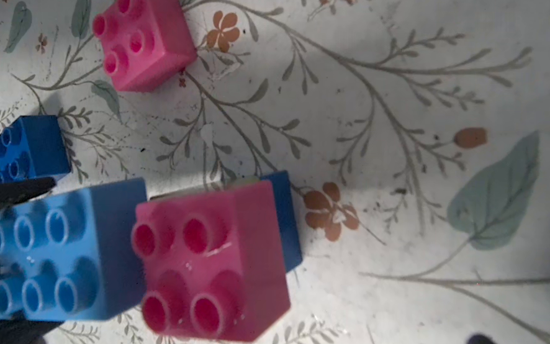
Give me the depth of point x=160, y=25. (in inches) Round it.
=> About 6 inches from the camera.
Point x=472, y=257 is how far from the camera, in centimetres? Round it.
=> Roughly 13 centimetres.
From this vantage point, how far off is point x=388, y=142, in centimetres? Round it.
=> 13 centimetres or so.
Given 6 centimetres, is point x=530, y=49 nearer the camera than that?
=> No.
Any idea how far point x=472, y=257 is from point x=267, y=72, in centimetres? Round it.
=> It's about 9 centimetres.
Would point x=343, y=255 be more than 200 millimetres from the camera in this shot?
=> No.
